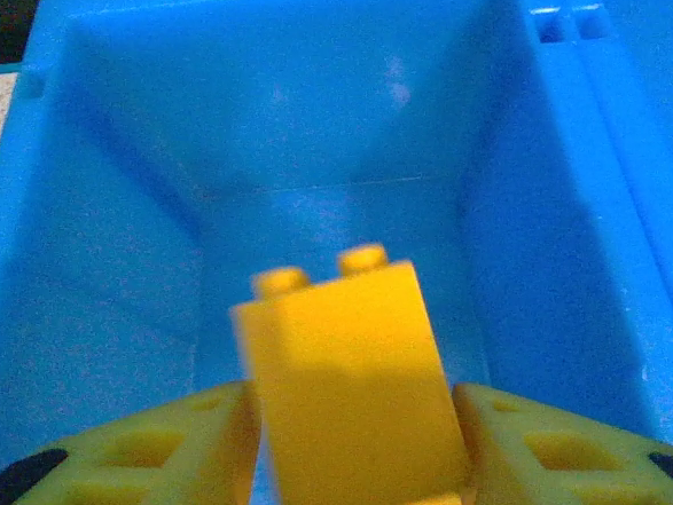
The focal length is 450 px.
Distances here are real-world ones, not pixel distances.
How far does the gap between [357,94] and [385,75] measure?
0.014m

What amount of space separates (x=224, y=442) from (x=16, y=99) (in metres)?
0.111

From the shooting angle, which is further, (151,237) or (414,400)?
(151,237)

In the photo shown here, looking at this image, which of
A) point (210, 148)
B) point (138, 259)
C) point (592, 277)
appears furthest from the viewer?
point (210, 148)

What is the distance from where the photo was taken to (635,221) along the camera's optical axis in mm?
91

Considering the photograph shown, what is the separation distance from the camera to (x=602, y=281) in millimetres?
93

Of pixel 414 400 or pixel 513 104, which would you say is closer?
pixel 414 400

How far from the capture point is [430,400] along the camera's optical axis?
0.080 m

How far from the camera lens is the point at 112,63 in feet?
0.471

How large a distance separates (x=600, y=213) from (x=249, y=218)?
0.536 feet

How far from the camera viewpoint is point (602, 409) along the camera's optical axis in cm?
9.7

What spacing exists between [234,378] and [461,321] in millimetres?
102

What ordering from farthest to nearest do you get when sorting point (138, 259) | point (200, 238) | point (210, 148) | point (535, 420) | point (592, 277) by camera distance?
1. point (200, 238)
2. point (210, 148)
3. point (138, 259)
4. point (592, 277)
5. point (535, 420)

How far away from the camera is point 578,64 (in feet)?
0.356

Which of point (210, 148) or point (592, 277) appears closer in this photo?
point (592, 277)

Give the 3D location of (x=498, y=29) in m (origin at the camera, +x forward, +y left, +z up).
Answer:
(0.135, -0.050, 0.069)

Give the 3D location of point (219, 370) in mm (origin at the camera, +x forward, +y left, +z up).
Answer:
(196, 51, -51)

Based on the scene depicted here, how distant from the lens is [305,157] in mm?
198

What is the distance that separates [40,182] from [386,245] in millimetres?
139

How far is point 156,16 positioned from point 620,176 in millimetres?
134

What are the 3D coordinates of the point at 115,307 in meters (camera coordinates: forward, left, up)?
(0.143, 0.070, -0.017)

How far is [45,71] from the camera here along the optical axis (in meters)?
0.125

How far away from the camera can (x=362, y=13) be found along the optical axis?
0.438ft
